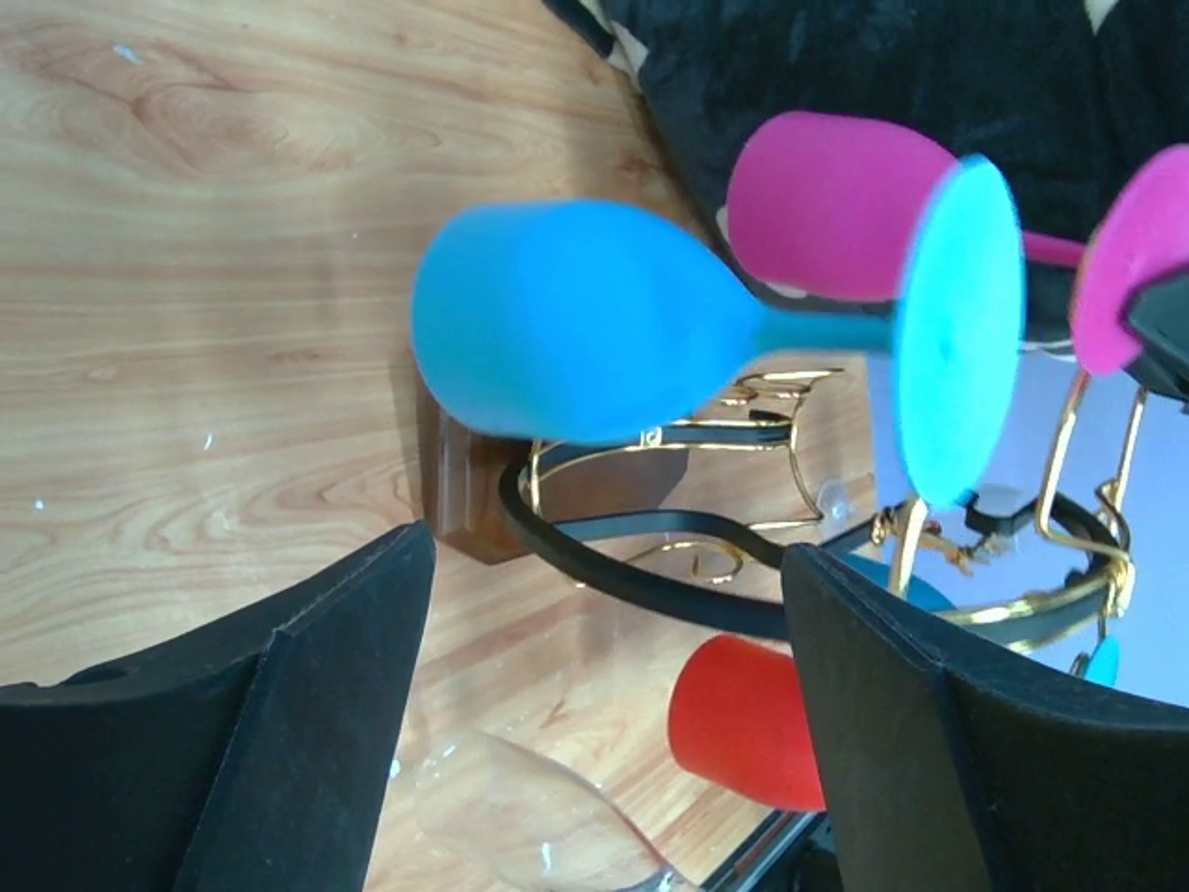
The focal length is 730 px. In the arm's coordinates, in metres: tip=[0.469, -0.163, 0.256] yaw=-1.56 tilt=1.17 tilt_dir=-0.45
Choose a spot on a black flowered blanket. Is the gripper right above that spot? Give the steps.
Black flowered blanket: at (1067, 91)
Going straight down, the gripper lands at: (214, 523)
Error right in the picture ≈ 0.327 m
Error up in the picture ≈ 0.242 m
Picture right, in the arm's axes = (cos(yaw), sin(yaw)) = (cos(-1.56), sin(-1.56)) = (0.011, -1.000)
Picture up, in the arm's axes = (-sin(yaw), cos(yaw)) = (1.000, 0.011)
Move = error right × picture right + error up × picture up = 0.327 × (0.011, -1.000) + 0.242 × (1.000, 0.011) = (0.246, -0.324) m
Goal = tip + move = (0.469, -0.163) + (0.246, -0.324) = (0.715, -0.487) m
Distance to move = √(0.246² + (-0.324)²) = 0.407 m
Lined up (within 0.02 m)? 0.407 ≥ 0.02, so no
